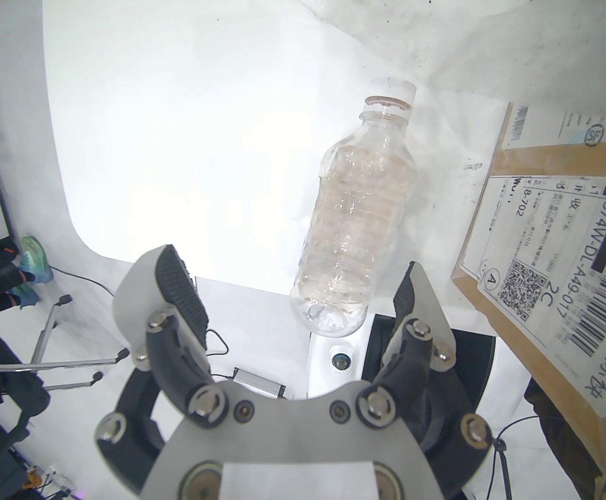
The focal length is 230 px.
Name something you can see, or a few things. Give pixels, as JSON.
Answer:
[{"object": "box", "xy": [545, 227]}, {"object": "clear plastic bottle", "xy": [355, 222]}]

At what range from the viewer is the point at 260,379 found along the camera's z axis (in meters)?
1.16

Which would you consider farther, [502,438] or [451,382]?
[502,438]

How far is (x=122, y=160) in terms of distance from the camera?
23.3 centimetres

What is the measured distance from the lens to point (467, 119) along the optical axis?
0.16m

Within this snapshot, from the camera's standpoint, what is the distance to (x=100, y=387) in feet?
5.01

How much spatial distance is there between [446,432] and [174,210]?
0.27 metres

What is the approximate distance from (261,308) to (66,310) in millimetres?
1314

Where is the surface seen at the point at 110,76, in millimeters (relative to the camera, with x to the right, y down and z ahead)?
(-182, -171, 203)

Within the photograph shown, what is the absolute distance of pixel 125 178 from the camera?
0.24m

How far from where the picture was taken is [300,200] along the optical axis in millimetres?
209

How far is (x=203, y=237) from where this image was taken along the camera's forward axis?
0.804 ft

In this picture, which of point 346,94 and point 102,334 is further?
point 102,334

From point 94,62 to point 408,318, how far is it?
34.5 centimetres

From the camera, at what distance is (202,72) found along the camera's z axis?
0.19 m

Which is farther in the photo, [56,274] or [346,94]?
[56,274]

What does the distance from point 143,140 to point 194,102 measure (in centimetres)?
7.0

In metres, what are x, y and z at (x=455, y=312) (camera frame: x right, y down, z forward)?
(0.156, 0.060, 0.215)
